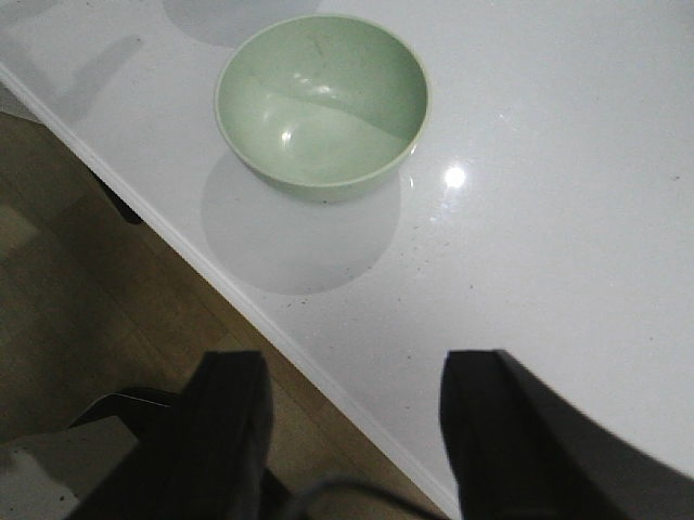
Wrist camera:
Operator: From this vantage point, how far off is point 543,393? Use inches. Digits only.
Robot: 3.5
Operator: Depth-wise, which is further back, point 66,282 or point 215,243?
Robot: point 66,282
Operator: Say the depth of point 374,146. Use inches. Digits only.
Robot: 14.6
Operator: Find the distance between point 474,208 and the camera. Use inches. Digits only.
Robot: 14.5
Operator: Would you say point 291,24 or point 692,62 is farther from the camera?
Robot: point 692,62
